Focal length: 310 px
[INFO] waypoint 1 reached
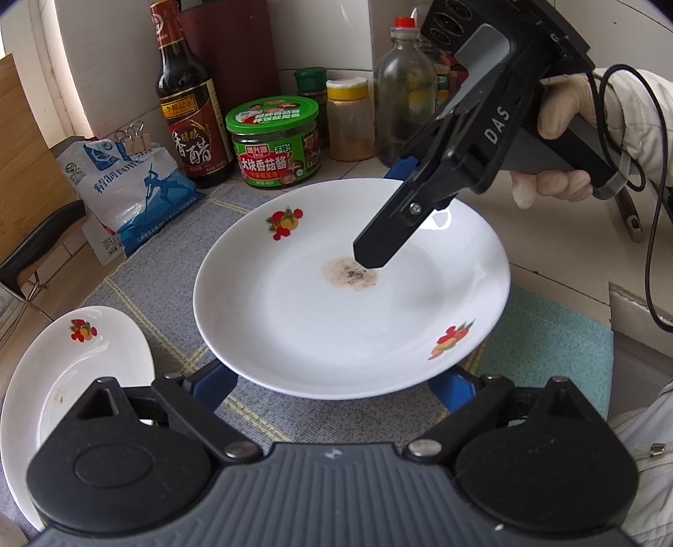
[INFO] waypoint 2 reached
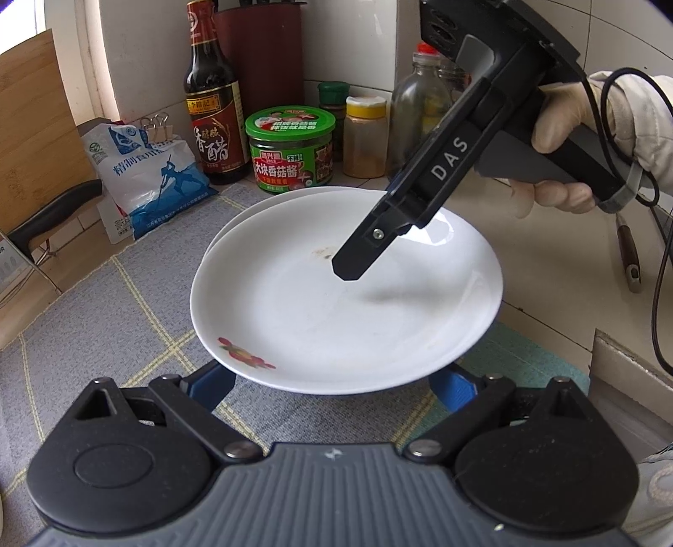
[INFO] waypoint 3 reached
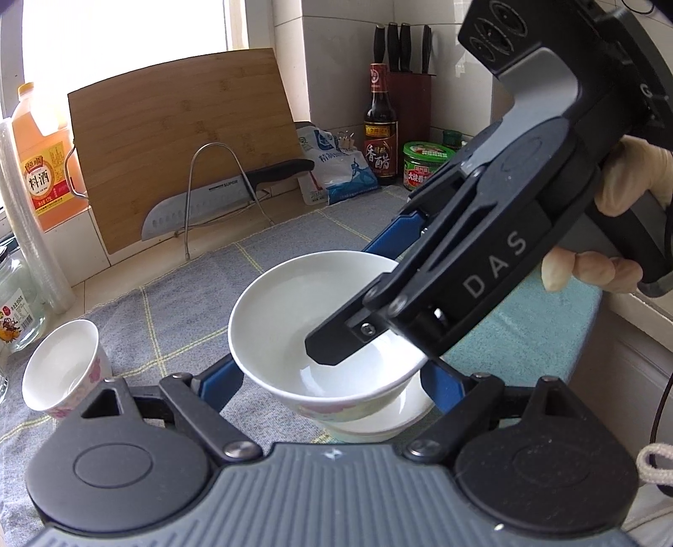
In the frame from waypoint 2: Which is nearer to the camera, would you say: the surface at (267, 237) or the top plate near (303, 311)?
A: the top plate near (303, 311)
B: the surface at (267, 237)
A: the top plate near (303, 311)
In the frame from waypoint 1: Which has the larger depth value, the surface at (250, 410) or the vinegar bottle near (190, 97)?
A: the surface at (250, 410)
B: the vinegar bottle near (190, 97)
B: the vinegar bottle near (190, 97)
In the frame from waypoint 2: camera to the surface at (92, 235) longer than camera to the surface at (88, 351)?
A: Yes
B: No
A: Yes
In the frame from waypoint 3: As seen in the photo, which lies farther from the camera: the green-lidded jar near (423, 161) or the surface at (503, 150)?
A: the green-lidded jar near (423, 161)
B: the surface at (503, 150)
A: the green-lidded jar near (423, 161)
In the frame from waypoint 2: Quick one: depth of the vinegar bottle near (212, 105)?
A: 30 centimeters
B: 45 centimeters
A: 30 centimeters
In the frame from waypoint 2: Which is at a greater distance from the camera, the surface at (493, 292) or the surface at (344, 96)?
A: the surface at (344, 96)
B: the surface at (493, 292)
A: the surface at (344, 96)
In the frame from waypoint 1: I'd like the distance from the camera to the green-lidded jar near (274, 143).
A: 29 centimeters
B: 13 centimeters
A: 29 centimeters
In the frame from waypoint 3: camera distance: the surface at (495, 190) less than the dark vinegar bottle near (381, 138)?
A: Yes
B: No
A: Yes
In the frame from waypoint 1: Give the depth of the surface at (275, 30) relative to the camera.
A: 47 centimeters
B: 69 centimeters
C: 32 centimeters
C: 32 centimeters
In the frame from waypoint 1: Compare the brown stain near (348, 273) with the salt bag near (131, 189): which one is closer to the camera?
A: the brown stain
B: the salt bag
A: the brown stain
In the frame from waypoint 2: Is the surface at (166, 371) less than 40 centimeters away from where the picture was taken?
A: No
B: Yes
B: Yes
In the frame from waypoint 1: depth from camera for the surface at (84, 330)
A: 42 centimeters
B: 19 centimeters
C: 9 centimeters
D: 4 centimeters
B: 19 centimeters
